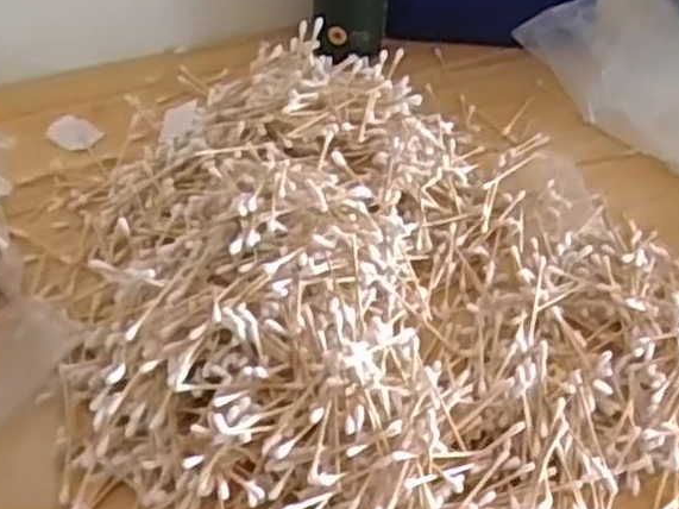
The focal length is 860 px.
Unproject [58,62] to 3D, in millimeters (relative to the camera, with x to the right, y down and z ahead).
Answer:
(-246, -171, 800)

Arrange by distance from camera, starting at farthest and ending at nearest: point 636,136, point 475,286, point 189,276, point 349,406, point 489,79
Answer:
point 489,79 → point 636,136 → point 475,286 → point 189,276 → point 349,406

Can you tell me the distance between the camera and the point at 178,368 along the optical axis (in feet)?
1.631

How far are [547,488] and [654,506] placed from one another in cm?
6.7

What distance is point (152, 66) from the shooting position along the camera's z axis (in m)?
0.807

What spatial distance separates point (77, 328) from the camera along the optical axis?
0.587 meters

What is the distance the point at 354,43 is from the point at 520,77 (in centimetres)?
15.9

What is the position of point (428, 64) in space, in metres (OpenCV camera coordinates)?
(0.086, -0.182, 0.816)

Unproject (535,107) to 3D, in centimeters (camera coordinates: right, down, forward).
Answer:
(17.8, -13.4, 76.4)

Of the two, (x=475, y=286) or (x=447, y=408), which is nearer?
(x=447, y=408)

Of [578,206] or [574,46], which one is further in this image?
[574,46]

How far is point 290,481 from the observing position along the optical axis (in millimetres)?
494

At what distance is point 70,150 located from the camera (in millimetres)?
726

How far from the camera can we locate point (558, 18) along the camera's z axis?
2.521ft

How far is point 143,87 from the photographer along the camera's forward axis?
0.788 meters

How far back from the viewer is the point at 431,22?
832 millimetres

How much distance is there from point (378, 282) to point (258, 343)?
8.7 centimetres

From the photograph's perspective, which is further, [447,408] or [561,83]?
[561,83]

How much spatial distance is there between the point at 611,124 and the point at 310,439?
0.411 metres

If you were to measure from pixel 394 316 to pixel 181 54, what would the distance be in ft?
1.273

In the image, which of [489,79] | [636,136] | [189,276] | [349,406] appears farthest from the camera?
[489,79]

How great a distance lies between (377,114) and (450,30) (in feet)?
0.741

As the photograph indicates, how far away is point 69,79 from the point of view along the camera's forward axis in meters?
0.795
